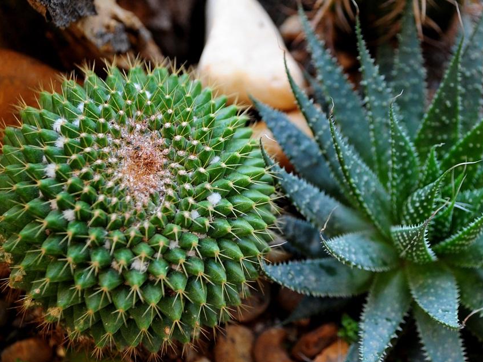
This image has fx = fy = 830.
**Depth reading at the pointed succulent leaf @ [375, 106]? Measure in cm. Round it. Just the number.**
31

**How far is the round brown pebble @ [235, 353] from where the picture was taken? Measure in cm. Round it. Just the number.**
30

